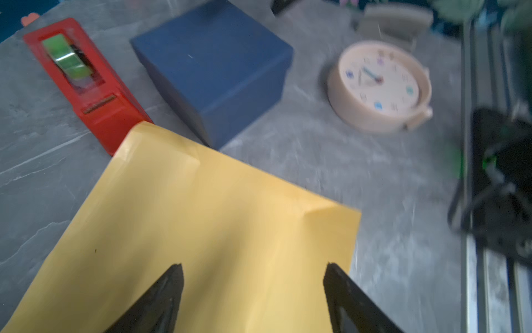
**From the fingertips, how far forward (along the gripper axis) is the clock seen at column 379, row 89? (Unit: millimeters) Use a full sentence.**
The axial distance from the jaws to the clock seen at column 379, row 89 is 207 mm.

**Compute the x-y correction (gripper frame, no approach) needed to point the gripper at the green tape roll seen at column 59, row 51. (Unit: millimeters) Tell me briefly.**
You'd move 202 mm to the left and 103 mm up.

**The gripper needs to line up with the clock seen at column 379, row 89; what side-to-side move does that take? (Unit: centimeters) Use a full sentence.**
The side-to-side move that centers the gripper on the clock seen at column 379, row 89 is 17.1 cm to the right.

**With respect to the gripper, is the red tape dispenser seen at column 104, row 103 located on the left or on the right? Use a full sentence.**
To bring the tool in line with the red tape dispenser seen at column 104, row 103, nudge it left.

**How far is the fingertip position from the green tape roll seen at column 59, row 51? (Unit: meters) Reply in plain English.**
Straight-line range from the fingertips to the green tape roll seen at column 59, row 51: 0.281 m.

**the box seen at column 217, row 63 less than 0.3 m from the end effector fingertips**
yes

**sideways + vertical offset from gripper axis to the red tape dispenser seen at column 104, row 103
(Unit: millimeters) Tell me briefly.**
Move 147 mm to the left and 60 mm up.

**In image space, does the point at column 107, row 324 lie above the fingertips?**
No.

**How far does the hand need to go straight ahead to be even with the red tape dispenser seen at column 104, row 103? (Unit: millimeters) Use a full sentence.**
Depth-wise, along the approach, the red tape dispenser seen at column 104, row 103 lies in front of the fingers by 130 mm.

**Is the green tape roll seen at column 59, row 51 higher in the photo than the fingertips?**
Yes.

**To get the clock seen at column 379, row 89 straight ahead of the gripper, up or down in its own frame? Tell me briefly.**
The gripper should go up.

